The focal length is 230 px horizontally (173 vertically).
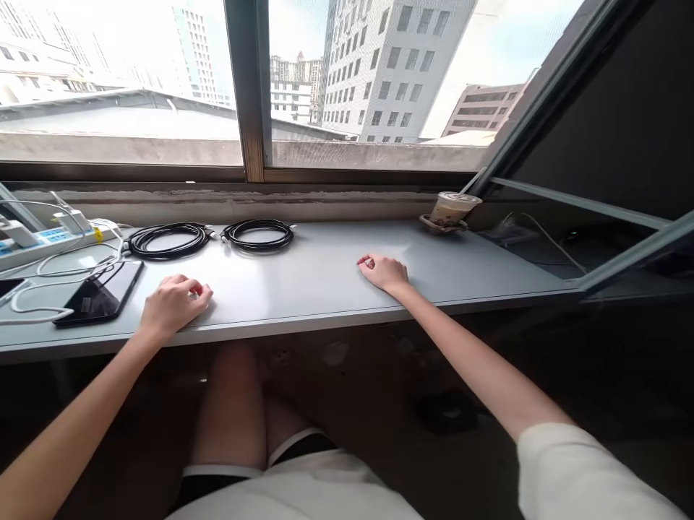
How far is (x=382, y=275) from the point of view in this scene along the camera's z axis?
419 millimetres

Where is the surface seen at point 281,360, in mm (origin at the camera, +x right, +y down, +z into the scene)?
(-287, 572, 935)

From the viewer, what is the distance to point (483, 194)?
75.9 centimetres

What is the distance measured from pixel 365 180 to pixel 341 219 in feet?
0.552

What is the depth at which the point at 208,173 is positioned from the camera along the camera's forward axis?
589 mm

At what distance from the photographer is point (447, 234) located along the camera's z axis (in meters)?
0.685

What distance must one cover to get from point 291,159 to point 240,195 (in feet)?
4.993

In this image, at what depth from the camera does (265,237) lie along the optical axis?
540mm

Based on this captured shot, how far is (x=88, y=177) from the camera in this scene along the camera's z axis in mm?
490

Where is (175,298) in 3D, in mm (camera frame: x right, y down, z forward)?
(-231, 69, 266)

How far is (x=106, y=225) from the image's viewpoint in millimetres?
395

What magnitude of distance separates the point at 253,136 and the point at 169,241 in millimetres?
366

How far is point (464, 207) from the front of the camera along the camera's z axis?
2.084ft

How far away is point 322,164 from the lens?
1894 mm

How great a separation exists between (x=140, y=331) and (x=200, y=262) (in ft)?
0.798

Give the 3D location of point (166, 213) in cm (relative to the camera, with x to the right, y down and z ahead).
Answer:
(-46.9, -16.4, 50.8)

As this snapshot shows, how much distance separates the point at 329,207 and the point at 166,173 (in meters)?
0.479
